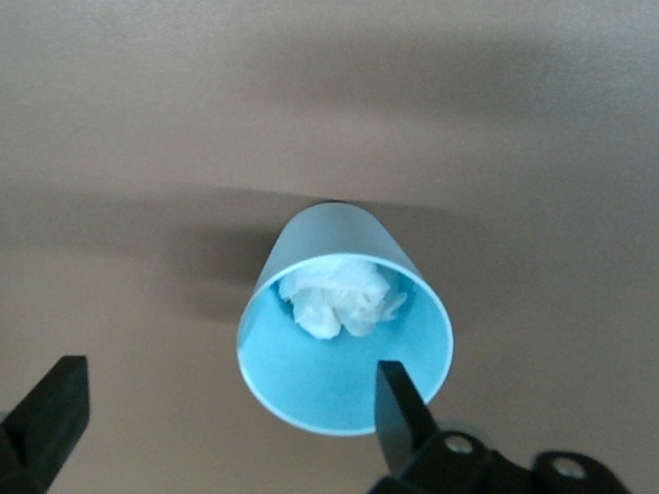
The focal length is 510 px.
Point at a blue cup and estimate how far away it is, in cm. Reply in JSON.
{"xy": [316, 384], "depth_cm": 20.9}
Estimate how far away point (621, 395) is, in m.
0.273
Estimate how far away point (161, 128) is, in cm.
24.3
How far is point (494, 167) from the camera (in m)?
0.237
